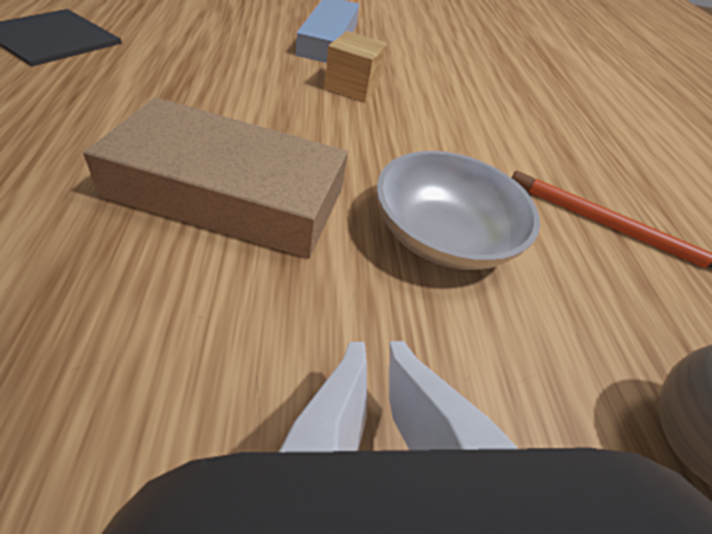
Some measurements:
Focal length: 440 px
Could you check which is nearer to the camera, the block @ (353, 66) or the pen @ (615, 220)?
The pen, it seems.
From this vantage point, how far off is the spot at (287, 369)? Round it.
Depth: 17 cm.
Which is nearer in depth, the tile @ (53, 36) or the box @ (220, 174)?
Going with the box.
